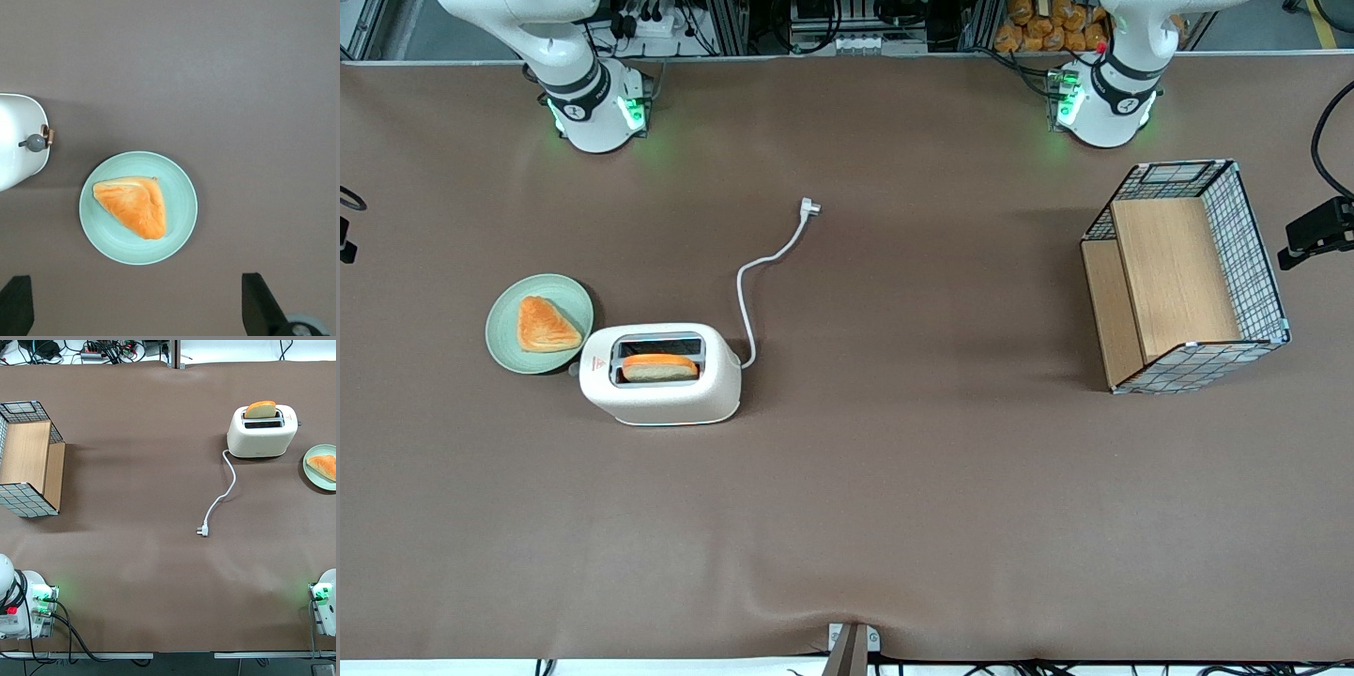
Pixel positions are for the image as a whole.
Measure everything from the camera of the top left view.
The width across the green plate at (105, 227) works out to 20.0 centimetres.
